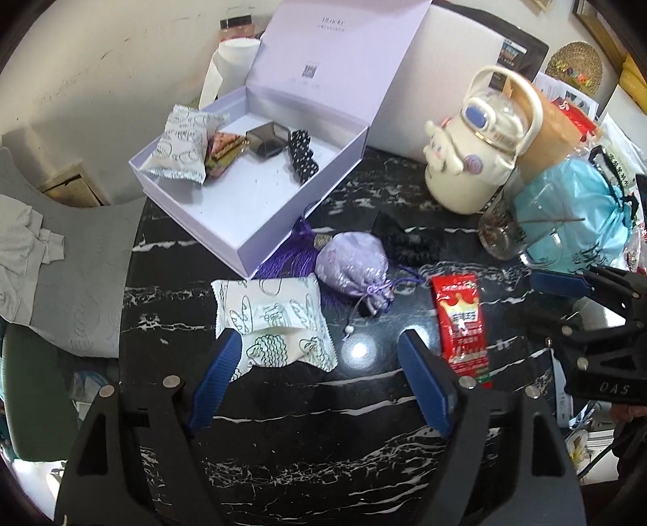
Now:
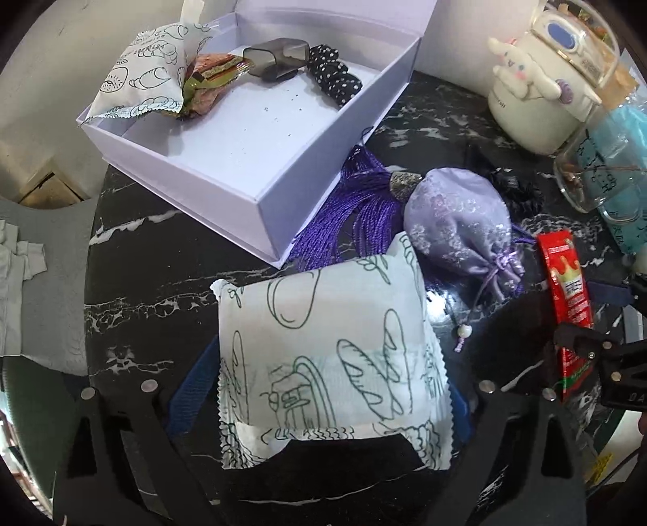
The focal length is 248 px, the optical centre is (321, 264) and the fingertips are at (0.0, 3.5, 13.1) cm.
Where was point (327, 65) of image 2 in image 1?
[299, 150]
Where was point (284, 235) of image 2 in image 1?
[252, 265]
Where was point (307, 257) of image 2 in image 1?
[264, 277]
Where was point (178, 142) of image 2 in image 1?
[200, 195]
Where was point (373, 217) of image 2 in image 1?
[303, 259]
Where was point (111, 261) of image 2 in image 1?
[149, 264]
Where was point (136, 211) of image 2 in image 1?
[170, 235]
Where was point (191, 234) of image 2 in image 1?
[204, 256]
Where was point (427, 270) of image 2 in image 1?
[327, 290]
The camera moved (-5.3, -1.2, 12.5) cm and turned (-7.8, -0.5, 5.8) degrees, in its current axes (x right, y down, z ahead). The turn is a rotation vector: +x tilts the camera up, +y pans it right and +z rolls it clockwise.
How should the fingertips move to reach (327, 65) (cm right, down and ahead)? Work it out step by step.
In image 1: (299, 150)
Lens distortion: too large to triangulate
Depth by eye ≈ 19.0 cm
Right of the camera ≈ 0.6 cm
Down from the camera ≈ -20.1 cm
Offset = (right, down, depth) - fingertips = (0.6, -20.1, 19.0) - (0.0, 3.5, 13.1) = (0.6, -23.6, 5.9) cm
Between the fingers? no
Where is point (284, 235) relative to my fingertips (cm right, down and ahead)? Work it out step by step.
In image 1: (252, 265)
Lens distortion: small
With the camera's turn undone = (252, 265) rotated by (7.8, 0.5, -5.8) degrees = (253, 238)
Parallax in x = 253 - 284 = -31 px
Pixels from centre = 253 - 321 = -68 px
Depth = (focal length · move right - pixels from centre · move ahead) / parallax = (248 · (-5.3) - (-68) · 12.5) / (-31) = (-1314.4 - (-850)) / (-31) = -464.4 / (-31) = 15.0 cm
Right of the camera = (x - centre x) · depth / focal length = (284 - 321) · 15.0 / 248 = -2.2 cm
Down from the camera = (y - centre y) · depth / focal length = (235 - 264) · 15.0 / 248 = -1.8 cm
Offset = (right, down, depth) - fingertips = (-2.2, -1.8, 15.0) - (0.0, 3.5, 13.1) = (-2.2, -5.3, 1.9) cm
Between the fingers? no
